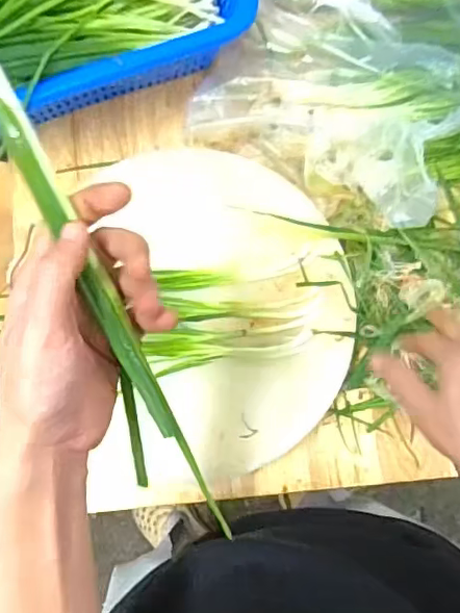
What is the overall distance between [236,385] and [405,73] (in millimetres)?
402

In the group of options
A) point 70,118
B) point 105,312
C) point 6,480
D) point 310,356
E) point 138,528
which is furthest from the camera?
point 138,528

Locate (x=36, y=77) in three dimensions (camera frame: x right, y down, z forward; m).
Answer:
(-0.193, -0.226, 0.592)

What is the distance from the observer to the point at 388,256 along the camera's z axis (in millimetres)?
673

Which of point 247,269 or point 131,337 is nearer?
point 131,337

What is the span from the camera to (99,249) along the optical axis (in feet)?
1.074

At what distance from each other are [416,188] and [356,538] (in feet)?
1.126

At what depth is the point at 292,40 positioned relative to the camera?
714mm

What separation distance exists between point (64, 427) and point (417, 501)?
1.253m

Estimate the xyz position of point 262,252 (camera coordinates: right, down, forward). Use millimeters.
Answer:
(34, -57, 660)

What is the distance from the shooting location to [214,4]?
0.669m

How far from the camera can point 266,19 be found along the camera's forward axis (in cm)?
72.1

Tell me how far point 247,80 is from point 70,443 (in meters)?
0.521

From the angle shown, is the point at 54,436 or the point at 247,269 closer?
the point at 54,436

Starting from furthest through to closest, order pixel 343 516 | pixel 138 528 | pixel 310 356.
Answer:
pixel 138 528, pixel 310 356, pixel 343 516

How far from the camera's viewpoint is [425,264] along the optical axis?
675 mm

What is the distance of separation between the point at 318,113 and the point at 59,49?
283mm

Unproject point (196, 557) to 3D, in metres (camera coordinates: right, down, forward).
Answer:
(-0.028, 0.204, 0.465)

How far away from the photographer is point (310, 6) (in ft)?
2.345

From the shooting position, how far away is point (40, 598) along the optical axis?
0.300 m

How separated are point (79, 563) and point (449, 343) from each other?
0.994 feet

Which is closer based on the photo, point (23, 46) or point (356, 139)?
point (23, 46)

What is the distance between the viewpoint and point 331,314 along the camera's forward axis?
2.165 ft
